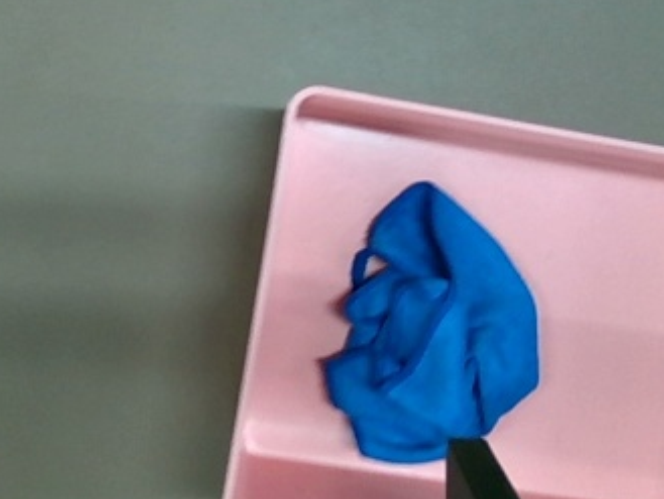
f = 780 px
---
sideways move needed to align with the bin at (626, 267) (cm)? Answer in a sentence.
To line the gripper up with the bin at (626, 267), it needs to move 25 centimetres right.
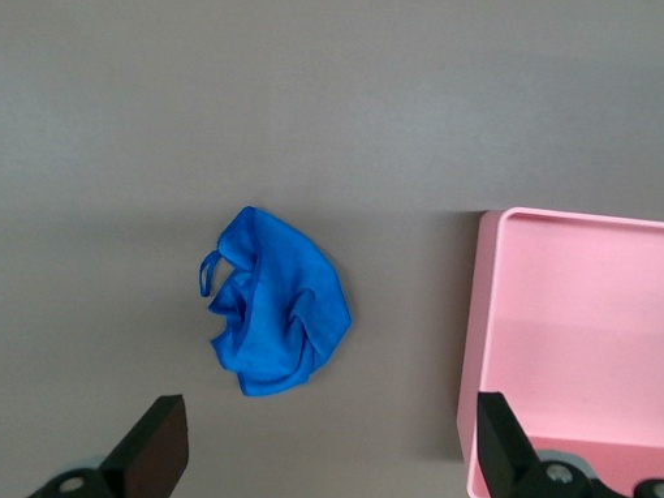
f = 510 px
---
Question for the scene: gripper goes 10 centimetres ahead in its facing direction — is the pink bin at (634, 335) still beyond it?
Yep
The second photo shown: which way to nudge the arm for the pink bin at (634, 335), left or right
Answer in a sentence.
Compared with the jaws, the pink bin at (634, 335) is off to the right.
